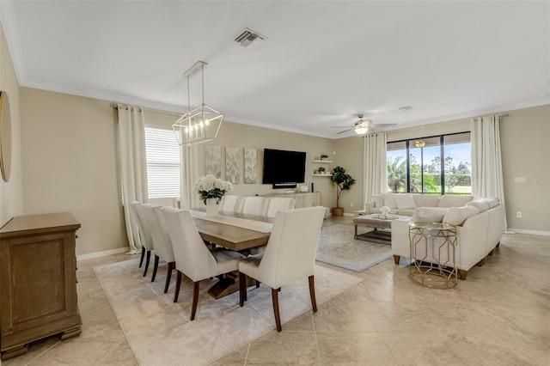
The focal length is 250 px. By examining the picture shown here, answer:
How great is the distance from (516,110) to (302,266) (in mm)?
6241

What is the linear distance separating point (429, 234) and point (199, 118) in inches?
187

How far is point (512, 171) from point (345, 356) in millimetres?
6109

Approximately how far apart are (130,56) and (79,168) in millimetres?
2157

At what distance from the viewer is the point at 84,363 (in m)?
1.75

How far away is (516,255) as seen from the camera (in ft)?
12.8

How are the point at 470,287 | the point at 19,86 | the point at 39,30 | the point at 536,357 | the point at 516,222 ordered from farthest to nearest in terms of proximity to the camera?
the point at 516,222
the point at 19,86
the point at 470,287
the point at 39,30
the point at 536,357

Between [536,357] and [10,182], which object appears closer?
[536,357]

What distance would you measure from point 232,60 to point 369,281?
313 centimetres

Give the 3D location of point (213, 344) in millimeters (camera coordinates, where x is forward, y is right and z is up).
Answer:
(1919, -465, -1226)

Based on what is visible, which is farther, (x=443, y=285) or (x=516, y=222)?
(x=516, y=222)

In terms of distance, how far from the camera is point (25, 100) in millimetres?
3557

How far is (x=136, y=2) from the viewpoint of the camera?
2.04 meters

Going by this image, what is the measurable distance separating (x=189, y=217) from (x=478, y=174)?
6498 mm

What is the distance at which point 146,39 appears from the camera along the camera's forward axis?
8.48ft

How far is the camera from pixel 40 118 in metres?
3.67

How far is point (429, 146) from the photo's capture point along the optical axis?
682 centimetres

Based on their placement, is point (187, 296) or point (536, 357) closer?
point (536, 357)

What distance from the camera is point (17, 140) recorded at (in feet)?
10.5

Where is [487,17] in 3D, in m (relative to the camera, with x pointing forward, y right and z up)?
(2.33, 1.95, 1.52)

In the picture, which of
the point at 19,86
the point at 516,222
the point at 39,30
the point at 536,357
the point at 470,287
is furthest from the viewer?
the point at 516,222

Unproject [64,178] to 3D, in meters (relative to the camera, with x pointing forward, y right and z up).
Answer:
(3.84, -3.20, 0.07)

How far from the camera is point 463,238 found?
300 centimetres
